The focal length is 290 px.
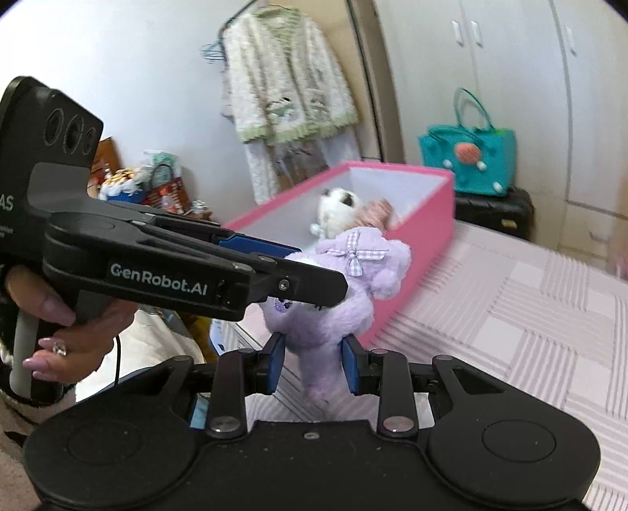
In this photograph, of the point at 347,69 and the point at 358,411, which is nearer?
the point at 358,411

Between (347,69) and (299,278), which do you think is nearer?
(299,278)

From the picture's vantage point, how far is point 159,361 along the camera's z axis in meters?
0.682

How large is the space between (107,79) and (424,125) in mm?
1583

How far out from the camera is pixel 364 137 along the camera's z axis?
1.393 m

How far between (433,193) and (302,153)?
1425 mm

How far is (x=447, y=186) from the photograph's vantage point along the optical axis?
14.88 inches

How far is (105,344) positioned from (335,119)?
1315mm

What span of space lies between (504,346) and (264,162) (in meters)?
1.157

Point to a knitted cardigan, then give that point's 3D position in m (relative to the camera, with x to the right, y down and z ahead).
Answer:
(286, 78), at (-0.111, -0.746, 1.071)

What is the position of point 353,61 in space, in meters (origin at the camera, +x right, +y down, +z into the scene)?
(0.189, -0.924, 1.167)

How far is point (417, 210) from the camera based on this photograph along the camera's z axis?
12.39 inches

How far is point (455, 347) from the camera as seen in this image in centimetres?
27.2

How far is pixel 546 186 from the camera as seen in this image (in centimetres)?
80.4

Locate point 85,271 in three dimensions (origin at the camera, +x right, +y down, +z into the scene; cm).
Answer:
(-7.6, 0.4, 7.6)

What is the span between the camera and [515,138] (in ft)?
2.636

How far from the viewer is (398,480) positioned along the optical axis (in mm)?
37

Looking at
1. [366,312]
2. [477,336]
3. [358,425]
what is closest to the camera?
[358,425]
